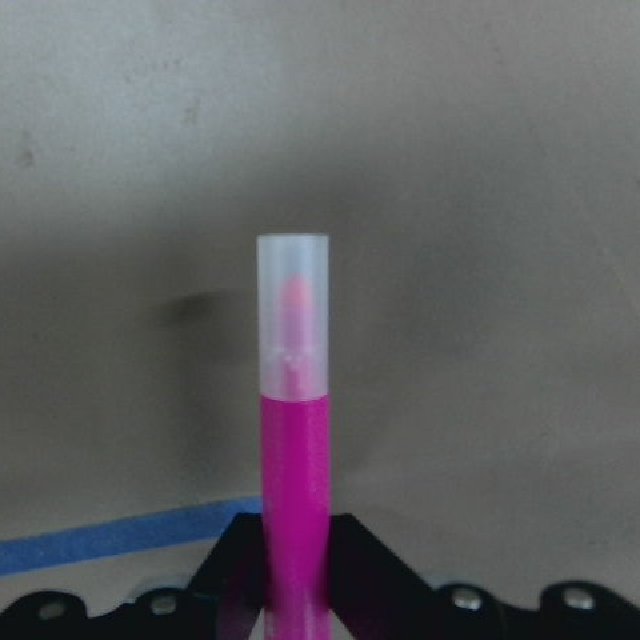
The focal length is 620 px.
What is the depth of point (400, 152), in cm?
16.6
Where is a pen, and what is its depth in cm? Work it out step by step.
Pixel: (292, 259)
Edge pixels: (261, 437), (327, 437)
Apparent span = 327 - 261 = 66 px
True span ≈ 1.5 cm
Distance = focal length * true span / apparent span = 620 * 1.5 / 66 = 14.1 cm
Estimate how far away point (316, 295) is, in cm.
14.4
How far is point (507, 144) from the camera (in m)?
0.165
